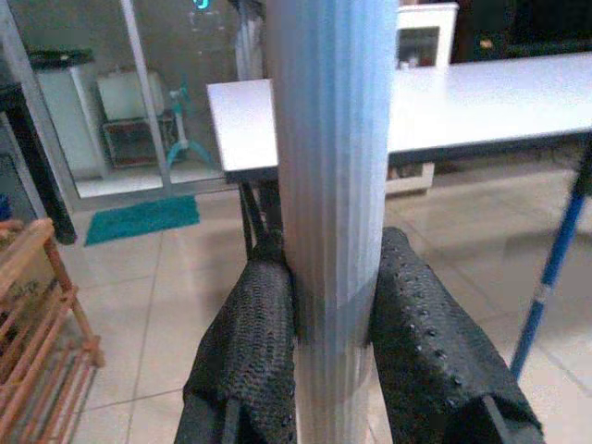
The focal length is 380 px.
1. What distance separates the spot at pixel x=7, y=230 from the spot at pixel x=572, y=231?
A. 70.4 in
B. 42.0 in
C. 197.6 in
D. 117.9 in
B
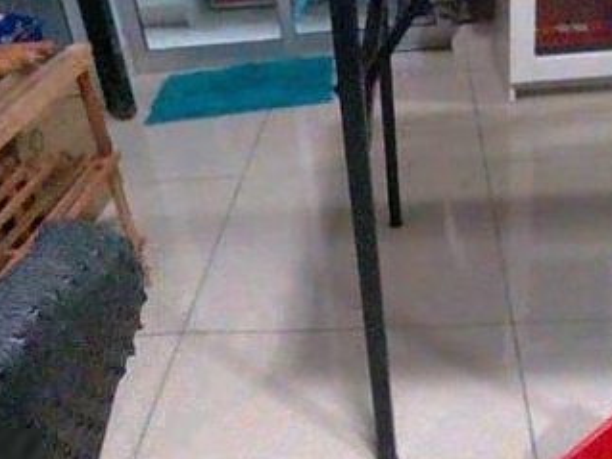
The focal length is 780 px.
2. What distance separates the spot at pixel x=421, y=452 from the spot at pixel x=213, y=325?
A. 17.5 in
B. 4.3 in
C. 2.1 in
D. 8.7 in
A
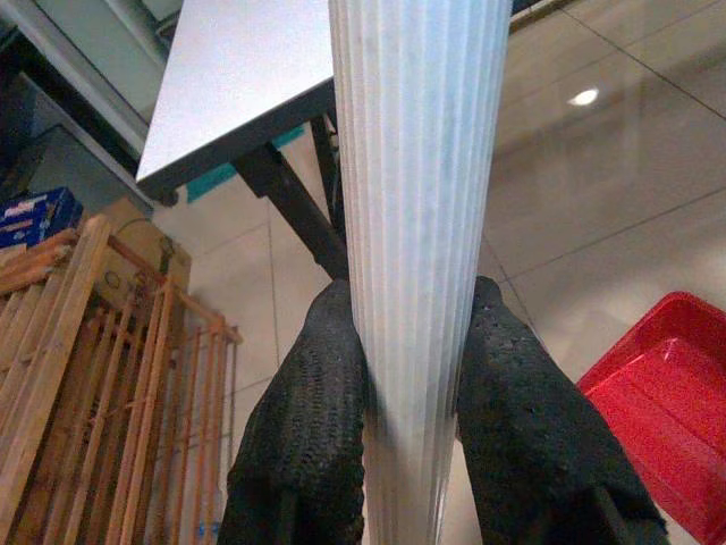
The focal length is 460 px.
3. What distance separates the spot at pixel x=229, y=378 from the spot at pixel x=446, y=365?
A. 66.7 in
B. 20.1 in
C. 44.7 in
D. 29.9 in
C
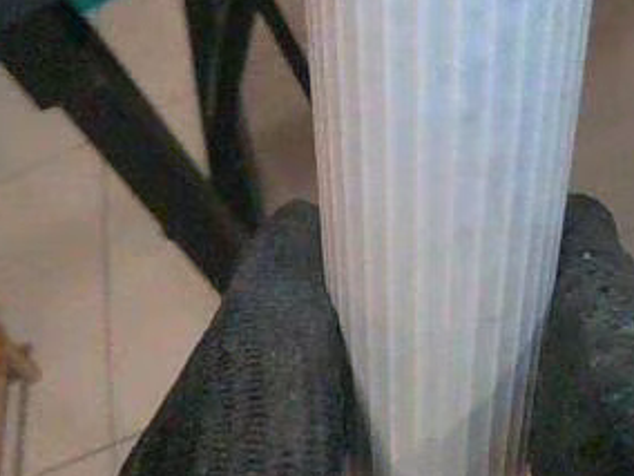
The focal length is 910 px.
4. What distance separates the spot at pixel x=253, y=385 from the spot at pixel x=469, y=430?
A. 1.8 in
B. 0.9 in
B
